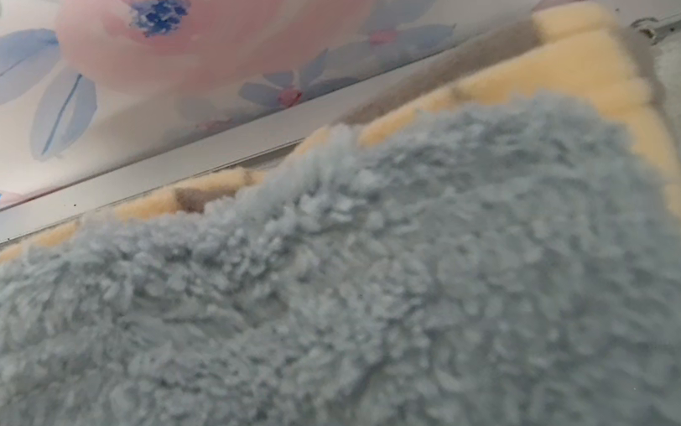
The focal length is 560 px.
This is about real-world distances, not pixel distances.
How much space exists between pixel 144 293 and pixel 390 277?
0.04m

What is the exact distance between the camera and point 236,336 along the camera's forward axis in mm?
97

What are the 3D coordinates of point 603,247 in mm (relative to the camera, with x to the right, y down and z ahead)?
(38, 4, 105)

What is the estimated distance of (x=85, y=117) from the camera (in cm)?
29.0

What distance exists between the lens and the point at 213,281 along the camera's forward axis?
99 millimetres

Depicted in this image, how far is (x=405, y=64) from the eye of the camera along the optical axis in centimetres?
33.0

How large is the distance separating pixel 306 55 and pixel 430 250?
0.22m

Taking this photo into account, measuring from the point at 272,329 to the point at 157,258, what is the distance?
0.076 feet

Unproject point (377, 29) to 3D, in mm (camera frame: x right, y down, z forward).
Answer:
(15, -88, 299)

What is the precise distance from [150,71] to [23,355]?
0.21 m

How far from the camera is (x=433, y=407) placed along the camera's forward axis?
0.10 metres

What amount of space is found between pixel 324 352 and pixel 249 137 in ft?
0.82

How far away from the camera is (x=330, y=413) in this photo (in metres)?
0.10

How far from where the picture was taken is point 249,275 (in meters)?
0.10

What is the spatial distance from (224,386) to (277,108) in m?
0.25

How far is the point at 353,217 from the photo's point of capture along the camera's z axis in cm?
10.5

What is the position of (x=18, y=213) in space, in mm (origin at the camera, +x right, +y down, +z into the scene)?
(-219, 2, 344)

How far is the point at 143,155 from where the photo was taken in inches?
13.32
